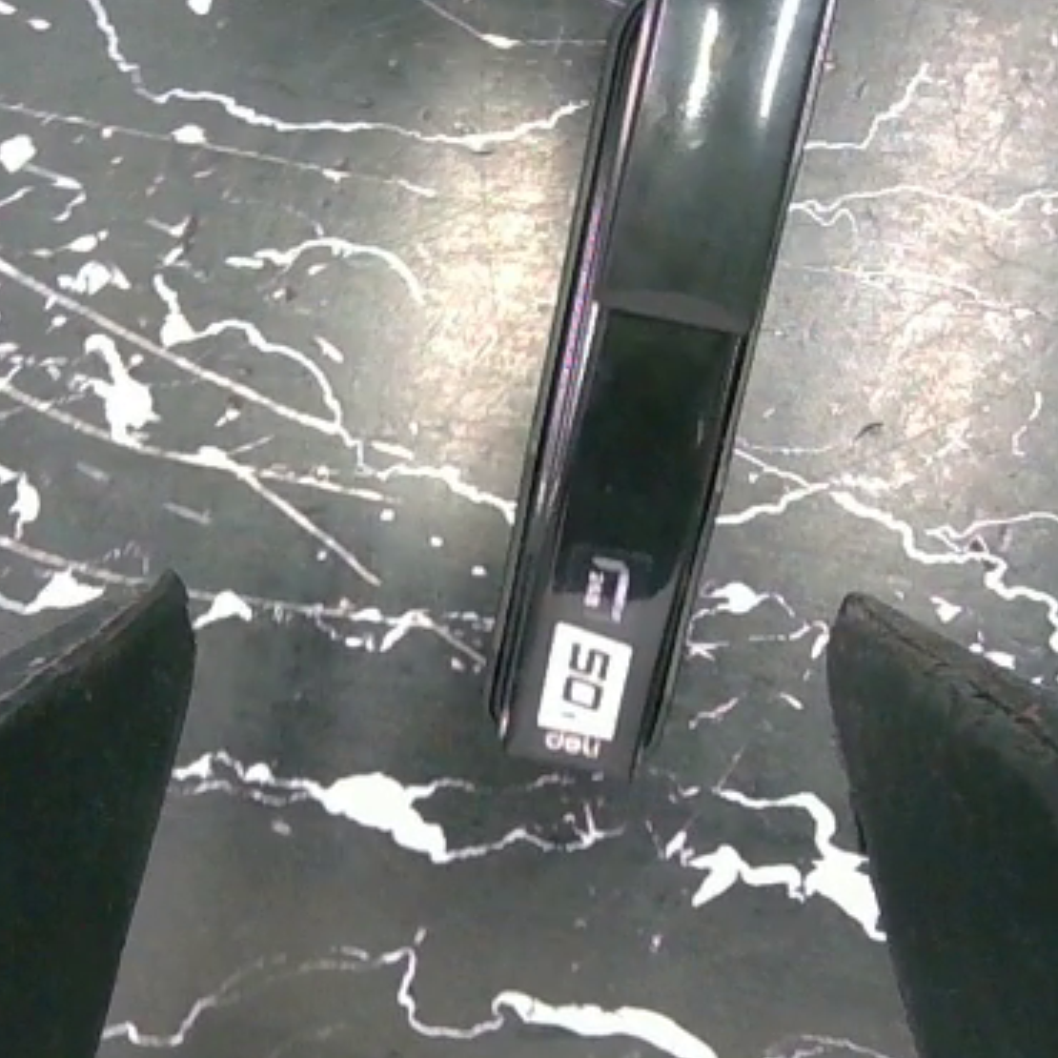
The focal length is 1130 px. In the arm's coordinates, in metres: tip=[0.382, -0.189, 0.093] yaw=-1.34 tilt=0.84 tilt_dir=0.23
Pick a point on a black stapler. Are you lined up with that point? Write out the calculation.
Black stapler: at (659, 301)
Spot straight below the gripper: (509, 579)
Error right in the image ≈ 0.024 m
Error up in the image ≈ 0.045 m
Image right, in the arm's axes = (cos(yaw), sin(yaw)) = (cos(-1.34), sin(-1.34)) = (0.229, -0.973)
Image up, in the arm's axes = (-sin(yaw), cos(yaw)) = (0.973, 0.229)
Move = error right × image right + error up × image up = 0.024 × (0.229, -0.973) + 0.045 × (0.973, 0.229) = (0.049, -0.013) m
Goal = tip + move = (0.382, -0.189) + (0.049, -0.013) = (0.431, -0.202) m
Distance to move = √(0.049² + (-0.013)²) = 0.051 m
Lined up (within 0.02 m)? 0.051 ≥ 0.02, so no
